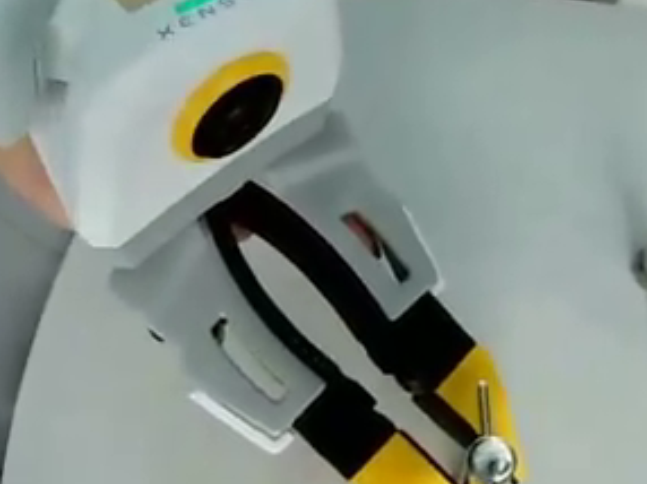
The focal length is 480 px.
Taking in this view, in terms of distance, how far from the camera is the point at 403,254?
14.2cm

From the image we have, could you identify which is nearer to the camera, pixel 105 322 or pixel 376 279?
pixel 376 279

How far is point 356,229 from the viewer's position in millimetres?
143

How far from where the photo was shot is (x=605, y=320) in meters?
0.19

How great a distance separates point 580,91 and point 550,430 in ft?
0.85

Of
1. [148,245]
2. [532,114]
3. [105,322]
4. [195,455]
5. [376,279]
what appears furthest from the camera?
[532,114]

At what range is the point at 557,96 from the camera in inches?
12.01

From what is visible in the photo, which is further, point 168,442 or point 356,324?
point 168,442

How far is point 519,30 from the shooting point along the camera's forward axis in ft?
1.25

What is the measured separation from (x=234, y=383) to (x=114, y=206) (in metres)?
0.06

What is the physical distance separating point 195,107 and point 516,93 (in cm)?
29.1

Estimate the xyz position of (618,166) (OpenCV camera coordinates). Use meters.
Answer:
(0.177, -0.051, 0.252)

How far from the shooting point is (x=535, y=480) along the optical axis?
0.15 meters

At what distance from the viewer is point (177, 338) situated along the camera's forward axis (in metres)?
0.12

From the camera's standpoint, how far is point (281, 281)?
0.786ft

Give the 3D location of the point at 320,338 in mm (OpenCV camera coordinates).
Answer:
(-2, 43, 215)

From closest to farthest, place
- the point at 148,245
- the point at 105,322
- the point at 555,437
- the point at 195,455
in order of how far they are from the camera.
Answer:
the point at 148,245
the point at 555,437
the point at 195,455
the point at 105,322

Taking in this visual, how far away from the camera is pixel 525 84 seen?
318 millimetres

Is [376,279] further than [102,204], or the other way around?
[376,279]

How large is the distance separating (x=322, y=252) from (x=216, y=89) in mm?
68

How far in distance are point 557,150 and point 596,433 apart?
0.18 meters

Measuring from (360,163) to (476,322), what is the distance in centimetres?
10.0

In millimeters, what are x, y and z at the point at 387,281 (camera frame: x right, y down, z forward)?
(19, 12, 139)
